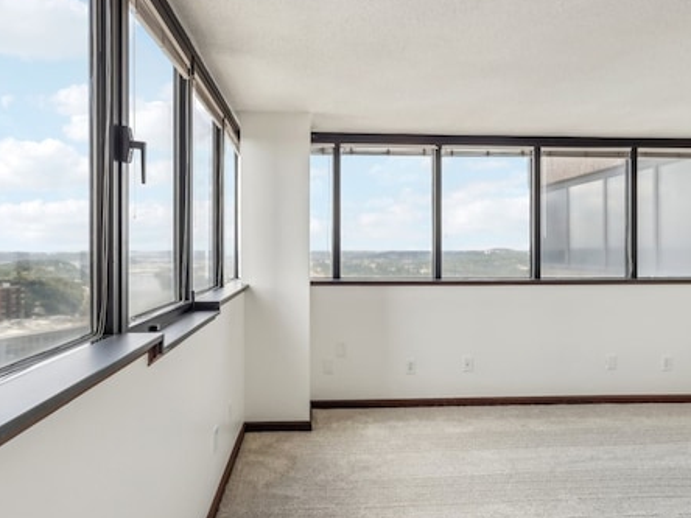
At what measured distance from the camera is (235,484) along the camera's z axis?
2.86 m

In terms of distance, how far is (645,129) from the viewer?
4.30 meters

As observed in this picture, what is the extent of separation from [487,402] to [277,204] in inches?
92.6

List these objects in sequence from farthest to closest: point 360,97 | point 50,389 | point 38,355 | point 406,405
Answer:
1. point 406,405
2. point 360,97
3. point 38,355
4. point 50,389

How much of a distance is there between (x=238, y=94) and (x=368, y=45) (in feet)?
3.69

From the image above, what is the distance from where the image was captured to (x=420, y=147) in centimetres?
445

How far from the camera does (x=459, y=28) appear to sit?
231 centimetres

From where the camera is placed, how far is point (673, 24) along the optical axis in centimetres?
228

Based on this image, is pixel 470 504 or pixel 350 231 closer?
pixel 470 504

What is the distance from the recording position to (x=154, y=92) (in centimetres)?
199

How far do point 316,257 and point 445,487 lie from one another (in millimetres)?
2157

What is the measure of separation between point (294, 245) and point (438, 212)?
139 centimetres

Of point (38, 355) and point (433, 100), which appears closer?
point (38, 355)

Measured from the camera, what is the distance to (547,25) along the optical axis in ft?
7.49

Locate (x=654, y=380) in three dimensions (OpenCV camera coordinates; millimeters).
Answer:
(2608, 1025, 4494)

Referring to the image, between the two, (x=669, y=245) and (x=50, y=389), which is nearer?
(x=50, y=389)

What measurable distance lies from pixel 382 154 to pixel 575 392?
257cm

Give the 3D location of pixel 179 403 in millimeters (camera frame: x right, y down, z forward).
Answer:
(-594, 518, 1901)

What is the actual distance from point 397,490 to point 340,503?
0.33m

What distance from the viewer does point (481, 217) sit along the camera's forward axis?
4.58 metres

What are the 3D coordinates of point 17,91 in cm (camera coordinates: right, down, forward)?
(-66, -34, 107)

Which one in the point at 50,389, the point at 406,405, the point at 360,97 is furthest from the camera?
the point at 406,405

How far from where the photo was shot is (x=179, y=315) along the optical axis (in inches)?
89.1
